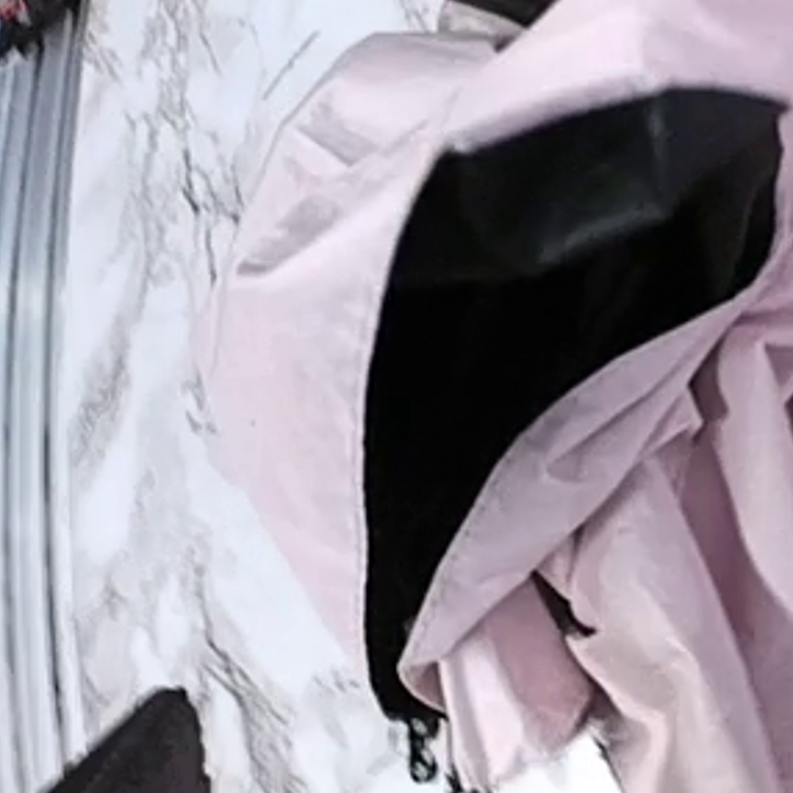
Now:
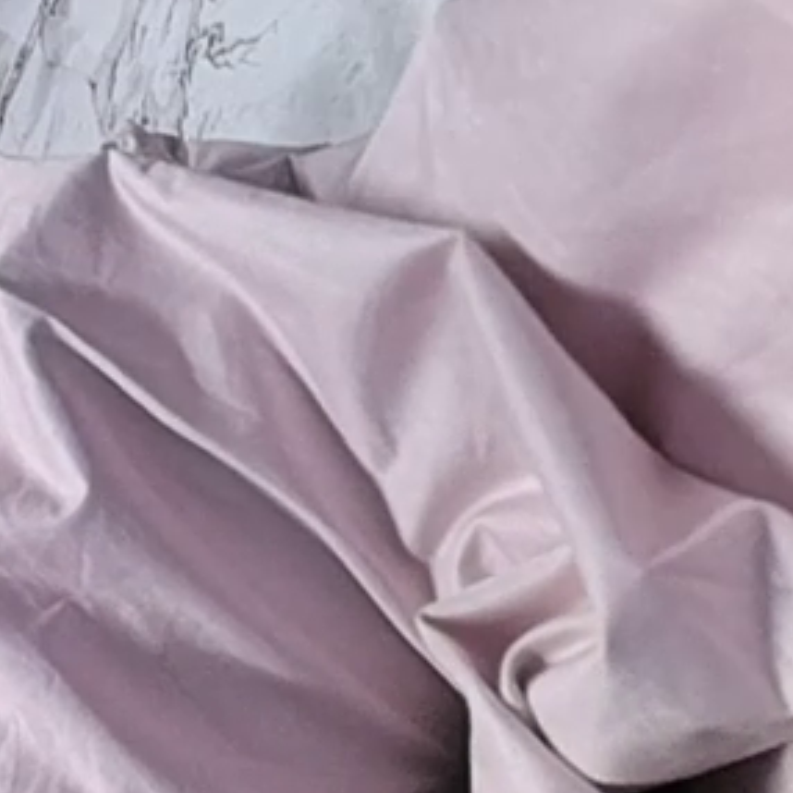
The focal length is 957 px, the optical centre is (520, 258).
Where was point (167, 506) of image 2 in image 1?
hidden
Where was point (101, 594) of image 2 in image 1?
hidden
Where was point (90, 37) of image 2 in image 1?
out of view
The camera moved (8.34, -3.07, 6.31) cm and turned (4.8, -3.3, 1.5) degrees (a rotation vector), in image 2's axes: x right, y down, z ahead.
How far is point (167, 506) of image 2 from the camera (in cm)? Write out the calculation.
In image 1: hidden, so can't triangulate
Estimated depth ≈ 9.0 cm
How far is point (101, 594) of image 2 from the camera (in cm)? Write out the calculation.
In image 1: hidden, so can't triangulate
Estimated depth ≈ 8.5 cm
